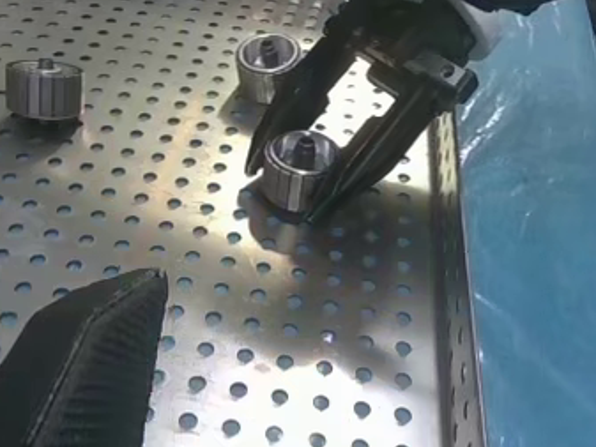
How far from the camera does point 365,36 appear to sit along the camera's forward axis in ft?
0.948

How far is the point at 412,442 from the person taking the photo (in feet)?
0.751

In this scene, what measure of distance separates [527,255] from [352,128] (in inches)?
4.26

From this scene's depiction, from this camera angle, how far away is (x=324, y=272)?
280mm

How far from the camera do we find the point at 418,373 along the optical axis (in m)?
0.249

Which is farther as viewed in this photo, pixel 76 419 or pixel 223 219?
pixel 223 219

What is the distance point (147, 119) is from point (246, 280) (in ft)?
0.378

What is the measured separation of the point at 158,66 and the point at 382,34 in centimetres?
14.2

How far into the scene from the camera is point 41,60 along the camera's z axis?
31.8 cm

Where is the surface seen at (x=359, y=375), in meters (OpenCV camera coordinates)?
(0.022, 0.055, 0.248)

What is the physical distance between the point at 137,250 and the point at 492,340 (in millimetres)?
145

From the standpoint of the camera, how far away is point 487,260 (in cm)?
30.1

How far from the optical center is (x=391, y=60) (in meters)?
0.280

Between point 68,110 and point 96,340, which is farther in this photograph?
point 68,110

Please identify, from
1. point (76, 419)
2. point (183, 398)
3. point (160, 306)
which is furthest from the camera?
point (183, 398)

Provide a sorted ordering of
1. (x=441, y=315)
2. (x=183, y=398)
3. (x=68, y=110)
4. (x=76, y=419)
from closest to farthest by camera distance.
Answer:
(x=76, y=419)
(x=183, y=398)
(x=441, y=315)
(x=68, y=110)

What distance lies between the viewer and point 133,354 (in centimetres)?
9.0

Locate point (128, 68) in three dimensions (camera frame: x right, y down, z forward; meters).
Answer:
(-0.090, -0.082, 0.371)

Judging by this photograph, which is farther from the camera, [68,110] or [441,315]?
[68,110]

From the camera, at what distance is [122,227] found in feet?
0.940

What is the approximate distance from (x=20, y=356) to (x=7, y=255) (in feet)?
0.691

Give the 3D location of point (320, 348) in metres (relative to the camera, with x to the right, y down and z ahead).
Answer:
(0.008, 0.046, 0.253)
